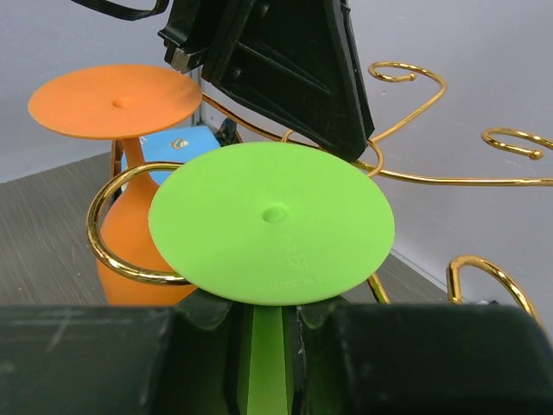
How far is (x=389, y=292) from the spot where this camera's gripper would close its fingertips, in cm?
42.1

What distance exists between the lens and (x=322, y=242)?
97mm

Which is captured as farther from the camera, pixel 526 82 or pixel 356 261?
pixel 526 82

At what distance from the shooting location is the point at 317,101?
6.29 inches

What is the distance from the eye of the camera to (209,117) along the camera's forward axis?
2.891 feet

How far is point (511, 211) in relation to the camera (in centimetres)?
43.6

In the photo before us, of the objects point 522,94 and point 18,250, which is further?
point 18,250

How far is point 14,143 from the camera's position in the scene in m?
0.645

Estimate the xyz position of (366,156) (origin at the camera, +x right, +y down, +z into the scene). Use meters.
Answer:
(0.160, -0.092, 0.571)

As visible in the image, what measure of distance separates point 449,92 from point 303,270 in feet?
1.464

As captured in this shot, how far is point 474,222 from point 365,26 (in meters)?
0.321

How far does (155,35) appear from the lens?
715 mm

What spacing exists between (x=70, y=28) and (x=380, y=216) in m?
0.725

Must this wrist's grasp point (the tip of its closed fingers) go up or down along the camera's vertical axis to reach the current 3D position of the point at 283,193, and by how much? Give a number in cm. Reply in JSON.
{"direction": "up", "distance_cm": 2.4}

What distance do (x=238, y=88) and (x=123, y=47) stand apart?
657mm

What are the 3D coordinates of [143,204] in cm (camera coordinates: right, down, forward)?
(-7.7, -0.4, 20.4)

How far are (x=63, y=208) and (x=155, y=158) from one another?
0.180m

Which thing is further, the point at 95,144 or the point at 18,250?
the point at 95,144

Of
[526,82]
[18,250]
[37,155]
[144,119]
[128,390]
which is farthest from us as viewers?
[37,155]

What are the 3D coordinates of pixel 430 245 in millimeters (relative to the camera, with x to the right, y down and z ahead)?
(257, 54, 546)

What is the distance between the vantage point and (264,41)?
149 mm

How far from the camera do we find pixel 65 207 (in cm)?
58.8

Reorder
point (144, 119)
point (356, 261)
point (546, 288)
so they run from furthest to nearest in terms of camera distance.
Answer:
point (546, 288) → point (144, 119) → point (356, 261)

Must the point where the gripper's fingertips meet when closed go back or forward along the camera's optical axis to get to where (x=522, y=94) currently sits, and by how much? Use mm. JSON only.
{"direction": "forward", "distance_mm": 232}

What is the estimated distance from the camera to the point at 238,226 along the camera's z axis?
0.101 metres

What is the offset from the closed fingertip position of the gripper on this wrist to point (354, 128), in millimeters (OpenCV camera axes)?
(42, -58, 14)

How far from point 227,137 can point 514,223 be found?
508mm
